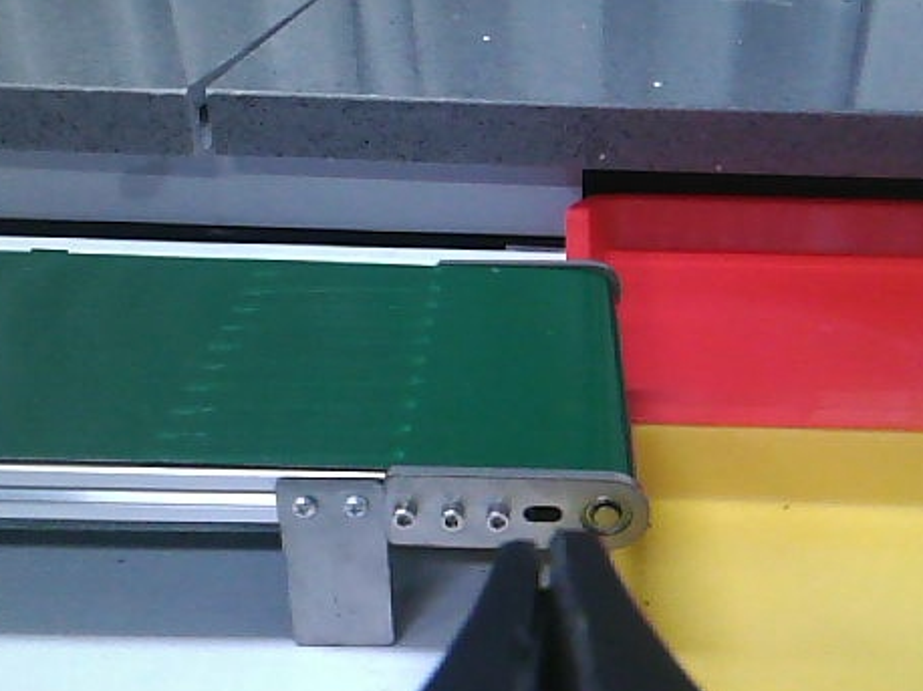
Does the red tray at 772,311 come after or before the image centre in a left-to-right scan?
after
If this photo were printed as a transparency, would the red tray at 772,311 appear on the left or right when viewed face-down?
left
